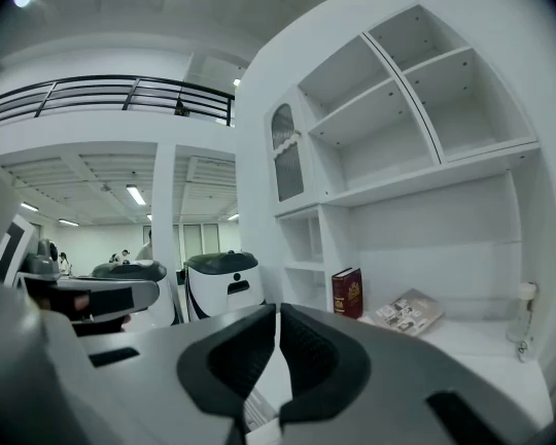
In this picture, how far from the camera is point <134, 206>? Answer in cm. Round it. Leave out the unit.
346
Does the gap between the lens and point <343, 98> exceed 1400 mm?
Nope
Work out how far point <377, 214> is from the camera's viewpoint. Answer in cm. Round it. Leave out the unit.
62
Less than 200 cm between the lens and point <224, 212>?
Nope
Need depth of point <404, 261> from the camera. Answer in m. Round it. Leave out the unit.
0.52
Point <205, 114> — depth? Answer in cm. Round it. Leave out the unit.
207
